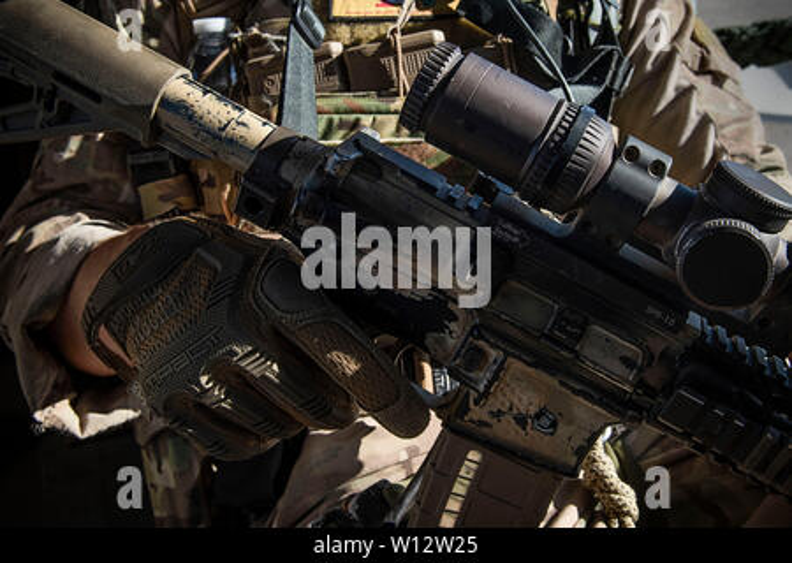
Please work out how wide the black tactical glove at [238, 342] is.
Just about 109mm.
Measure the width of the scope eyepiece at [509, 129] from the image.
Best guess: 42mm.
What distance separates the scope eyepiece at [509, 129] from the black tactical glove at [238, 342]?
Roughly 173mm in a straight line.
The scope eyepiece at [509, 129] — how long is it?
Approximately 91mm.
